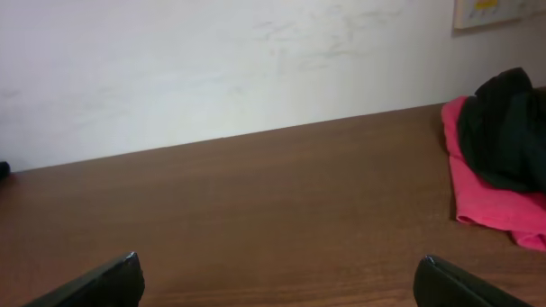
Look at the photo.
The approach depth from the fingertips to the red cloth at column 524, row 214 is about 17.7 cm.
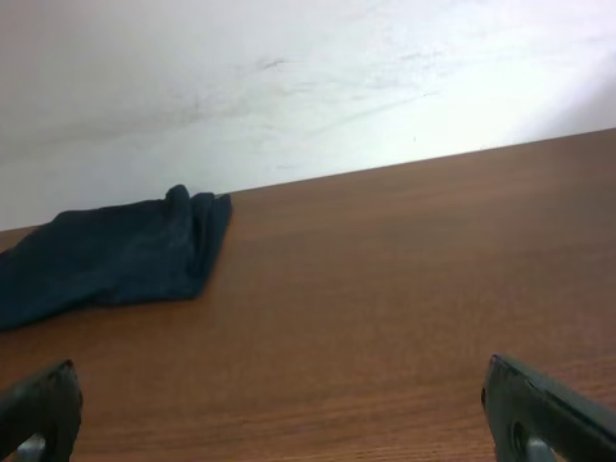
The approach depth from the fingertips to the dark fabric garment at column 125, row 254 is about 34.0 cm.
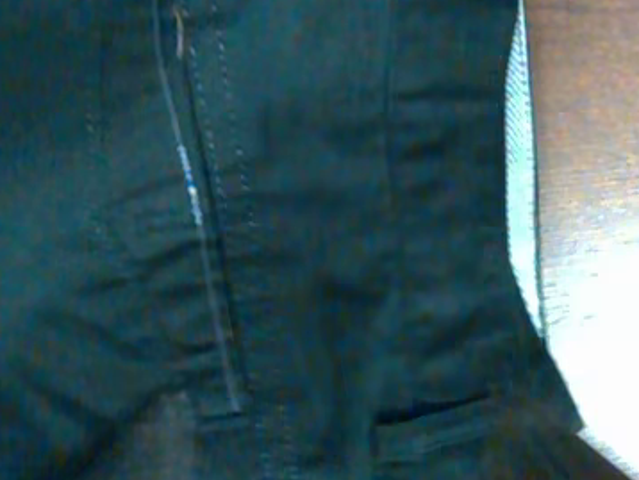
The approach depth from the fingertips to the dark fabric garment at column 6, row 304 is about 9.7 cm.
